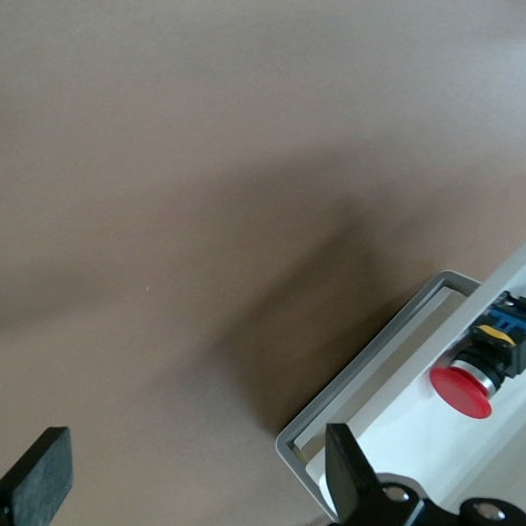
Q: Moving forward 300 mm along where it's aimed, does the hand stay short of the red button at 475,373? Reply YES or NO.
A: NO
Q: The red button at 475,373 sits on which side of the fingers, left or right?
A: Right
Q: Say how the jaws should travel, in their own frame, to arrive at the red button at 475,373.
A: Right by 194 mm, down by 27 mm, forward by 152 mm
